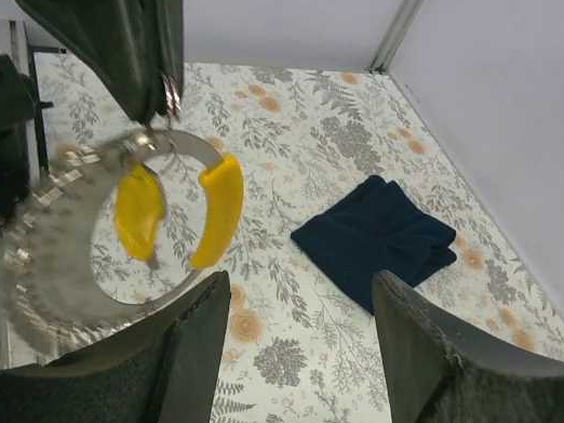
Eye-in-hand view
Grasp planning: width of the yellow tag at <141, 202> in centimeters?

Looks like 1.6cm.

Find the distance between the cloth at <373, 233> and the yellow tag at <141, 202>. Give it in centimeters.

Just about 49.1cm.

